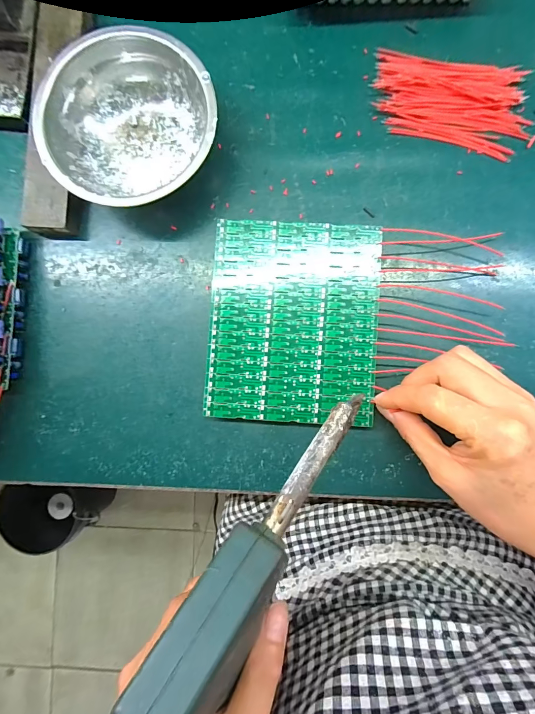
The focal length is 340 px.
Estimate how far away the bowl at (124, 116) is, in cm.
25.8
